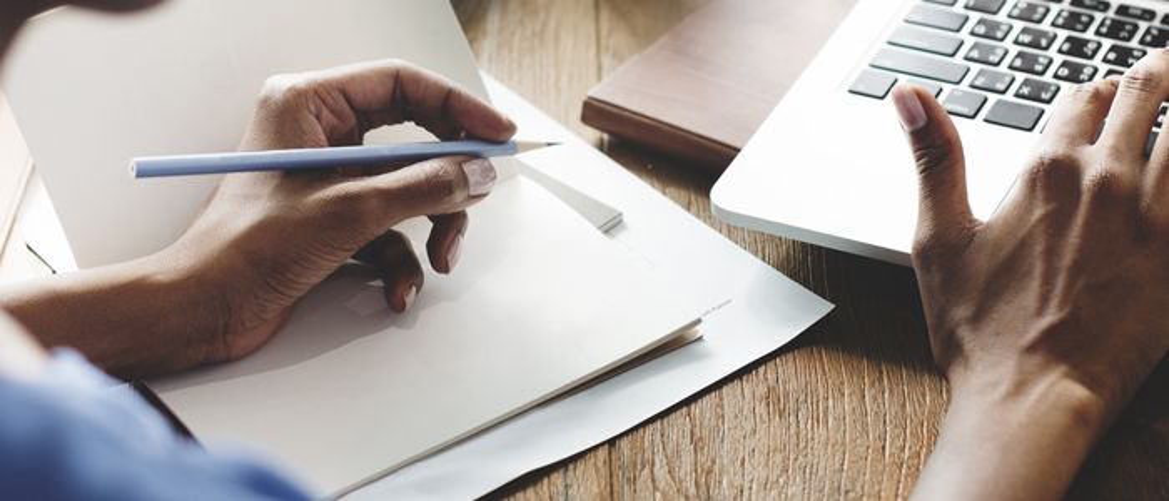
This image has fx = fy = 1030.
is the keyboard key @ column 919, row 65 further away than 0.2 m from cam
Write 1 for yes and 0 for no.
1
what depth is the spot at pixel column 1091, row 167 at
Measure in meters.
0.367 m
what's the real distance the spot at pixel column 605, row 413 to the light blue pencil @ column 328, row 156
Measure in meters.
0.131 m
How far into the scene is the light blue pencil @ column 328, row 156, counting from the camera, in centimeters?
35.5 cm
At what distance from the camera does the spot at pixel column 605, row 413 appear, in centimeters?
36.2 cm
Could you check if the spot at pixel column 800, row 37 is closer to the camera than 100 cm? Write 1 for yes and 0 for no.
1
